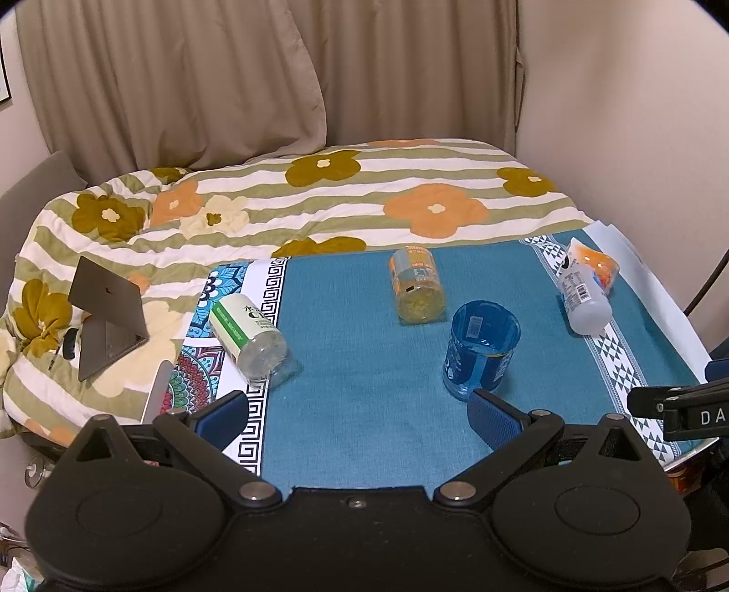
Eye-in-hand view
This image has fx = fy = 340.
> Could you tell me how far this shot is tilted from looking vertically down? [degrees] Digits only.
45
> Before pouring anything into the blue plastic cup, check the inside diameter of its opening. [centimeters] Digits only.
6
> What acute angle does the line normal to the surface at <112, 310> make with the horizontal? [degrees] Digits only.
31
